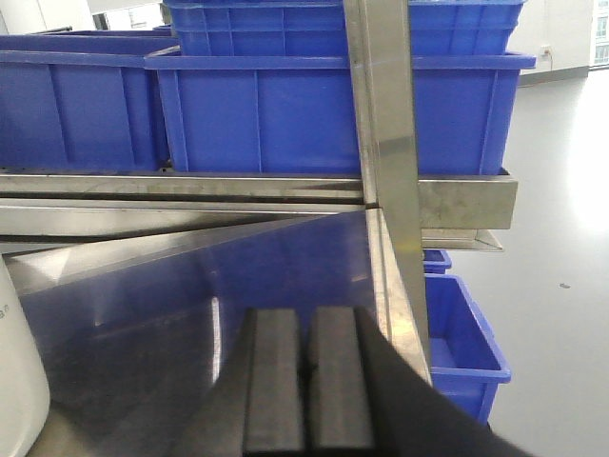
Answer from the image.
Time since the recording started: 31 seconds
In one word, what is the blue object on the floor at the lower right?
Bin
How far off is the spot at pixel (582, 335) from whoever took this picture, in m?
1.39
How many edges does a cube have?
Twelve edges
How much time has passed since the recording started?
31 seconds have passed since the recording started.
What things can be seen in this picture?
There are blue bins, a metal frame with a post and rails, a dark shiny surface, a pale rounded object, dark gripper fingers and a grey floor.
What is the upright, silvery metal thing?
A metal post
